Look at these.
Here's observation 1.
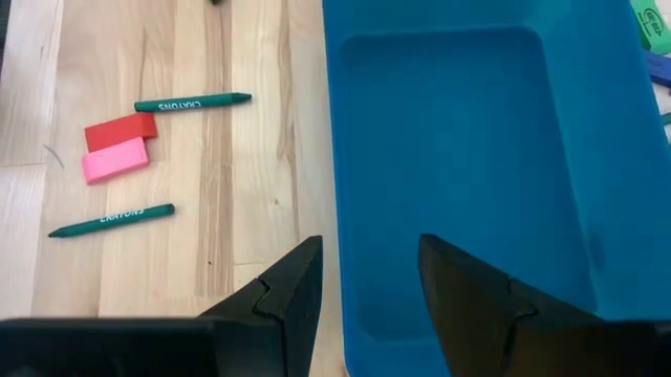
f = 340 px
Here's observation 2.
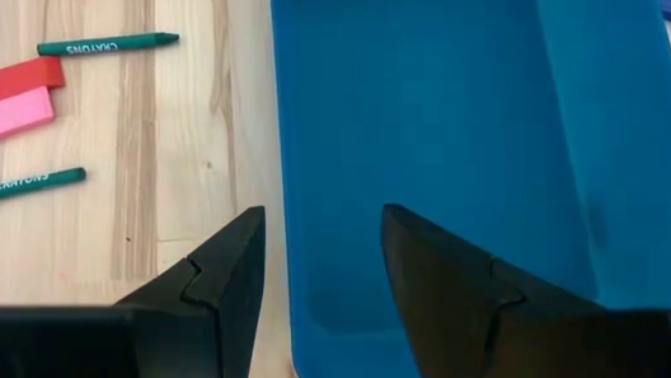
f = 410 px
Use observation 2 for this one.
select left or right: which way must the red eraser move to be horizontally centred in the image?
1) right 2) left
1)
